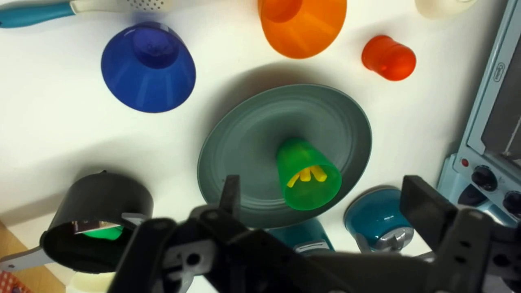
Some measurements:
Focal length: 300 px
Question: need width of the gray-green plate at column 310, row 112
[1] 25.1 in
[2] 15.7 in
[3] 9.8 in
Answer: 3

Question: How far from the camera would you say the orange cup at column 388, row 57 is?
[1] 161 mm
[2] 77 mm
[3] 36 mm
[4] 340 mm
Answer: 4

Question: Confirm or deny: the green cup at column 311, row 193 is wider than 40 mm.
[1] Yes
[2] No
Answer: 1

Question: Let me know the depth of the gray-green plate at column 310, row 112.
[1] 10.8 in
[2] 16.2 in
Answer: 2

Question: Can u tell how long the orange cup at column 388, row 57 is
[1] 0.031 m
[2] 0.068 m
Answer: 2

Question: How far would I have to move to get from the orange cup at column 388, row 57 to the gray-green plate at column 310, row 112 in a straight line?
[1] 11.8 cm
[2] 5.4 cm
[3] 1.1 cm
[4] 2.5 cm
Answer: 1

